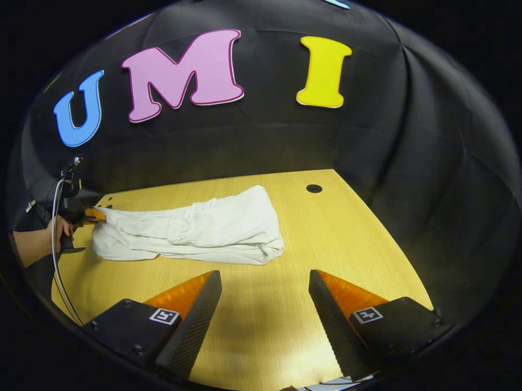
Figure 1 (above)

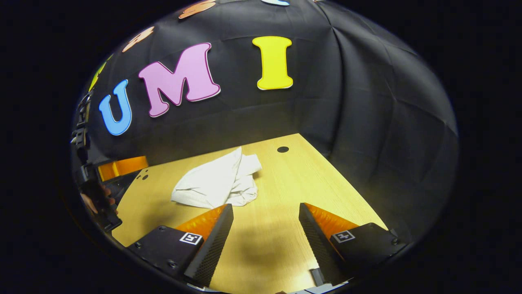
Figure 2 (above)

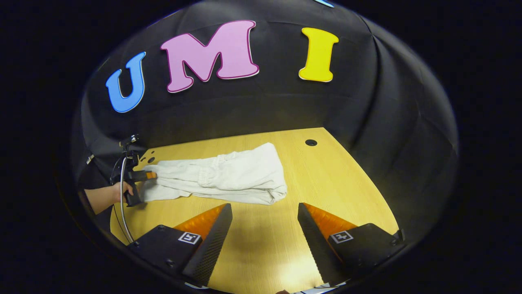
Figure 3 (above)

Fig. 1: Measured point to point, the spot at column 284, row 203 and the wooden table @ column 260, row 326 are 15.5 inches apart.
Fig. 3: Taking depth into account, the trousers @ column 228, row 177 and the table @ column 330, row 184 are 13.2 inches apart.
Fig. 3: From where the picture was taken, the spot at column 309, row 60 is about 14.2 inches away.
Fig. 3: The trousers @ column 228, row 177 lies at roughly 16.0 inches from the camera.
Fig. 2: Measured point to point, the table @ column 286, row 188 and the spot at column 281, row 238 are 7.4 inches apart.
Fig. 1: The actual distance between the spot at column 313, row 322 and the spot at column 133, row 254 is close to 18.5 inches.
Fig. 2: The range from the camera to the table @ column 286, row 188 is 15.7 inches.
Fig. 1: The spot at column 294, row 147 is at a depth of 23.3 inches.
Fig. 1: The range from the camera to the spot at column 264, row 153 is 23.7 inches.
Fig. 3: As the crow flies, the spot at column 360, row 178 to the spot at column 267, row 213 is 13.7 inches.
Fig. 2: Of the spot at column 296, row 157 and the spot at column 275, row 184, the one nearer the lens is the spot at column 275, row 184.
